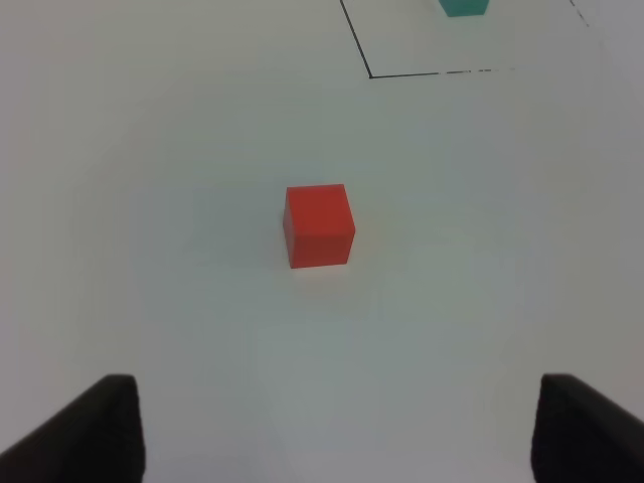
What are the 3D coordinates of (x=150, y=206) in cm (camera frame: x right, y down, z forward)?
(-10.2, -2.2, 35.3)

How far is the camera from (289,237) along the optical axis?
13.27 inches

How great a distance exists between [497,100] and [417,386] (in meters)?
0.232

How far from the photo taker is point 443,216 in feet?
1.216

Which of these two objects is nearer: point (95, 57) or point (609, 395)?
point (609, 395)

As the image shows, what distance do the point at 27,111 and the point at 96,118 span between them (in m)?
0.042

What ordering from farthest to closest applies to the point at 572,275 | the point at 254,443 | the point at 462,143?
the point at 462,143, the point at 572,275, the point at 254,443

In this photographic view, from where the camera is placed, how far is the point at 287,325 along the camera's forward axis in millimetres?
318

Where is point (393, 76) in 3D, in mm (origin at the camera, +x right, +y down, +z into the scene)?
(48, -122, 443)

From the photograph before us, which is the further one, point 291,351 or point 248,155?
point 248,155

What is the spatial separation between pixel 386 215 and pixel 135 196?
0.486 ft

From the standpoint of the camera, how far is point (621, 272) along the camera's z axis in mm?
360

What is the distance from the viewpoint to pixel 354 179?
380 mm

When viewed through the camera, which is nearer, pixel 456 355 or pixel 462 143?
pixel 456 355

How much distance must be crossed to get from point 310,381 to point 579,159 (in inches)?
9.53

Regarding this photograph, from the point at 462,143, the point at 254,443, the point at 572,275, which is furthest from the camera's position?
the point at 462,143

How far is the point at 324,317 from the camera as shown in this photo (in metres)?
0.323

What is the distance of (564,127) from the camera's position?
42.9 cm

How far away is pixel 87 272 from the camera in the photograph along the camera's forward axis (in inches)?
12.78

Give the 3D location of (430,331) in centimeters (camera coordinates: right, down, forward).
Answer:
(5.5, 4.6, 32.5)

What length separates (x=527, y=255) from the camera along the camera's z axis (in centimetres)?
36.0

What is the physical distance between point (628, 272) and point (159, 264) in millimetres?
269

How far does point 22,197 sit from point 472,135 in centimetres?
28.2
